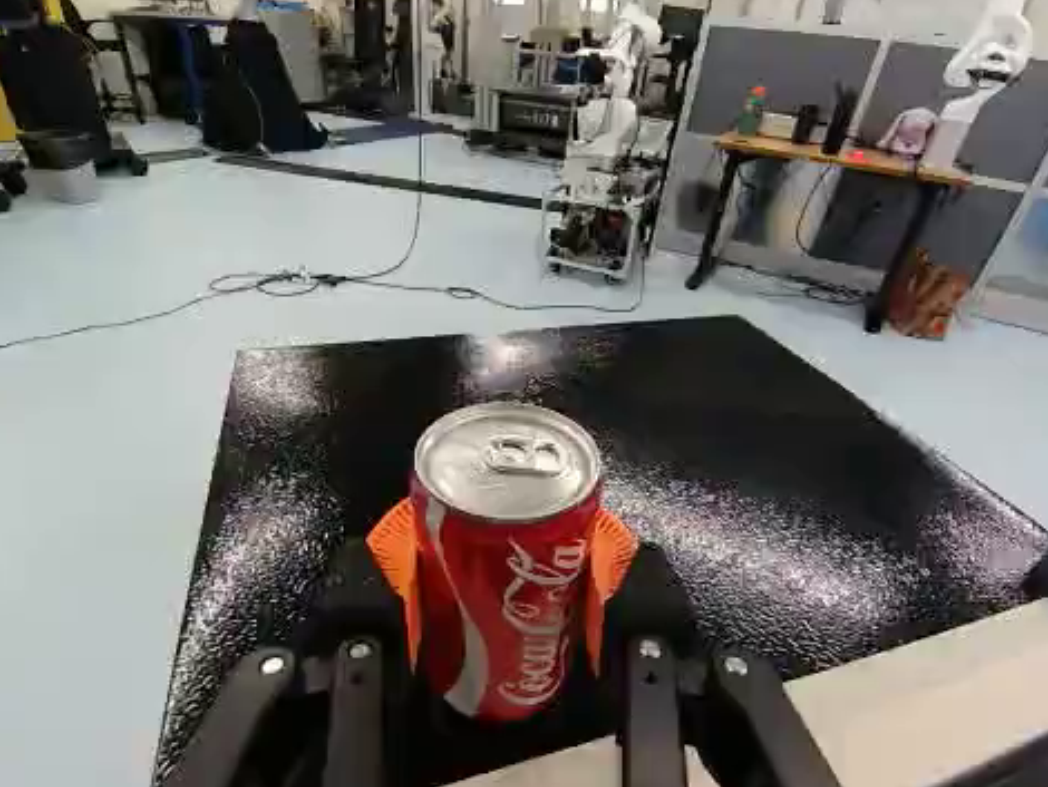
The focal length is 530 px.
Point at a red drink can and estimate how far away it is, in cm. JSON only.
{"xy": [522, 596], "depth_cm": 16.4}
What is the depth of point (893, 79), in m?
2.55
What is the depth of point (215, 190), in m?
3.72
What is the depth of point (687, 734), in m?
0.11
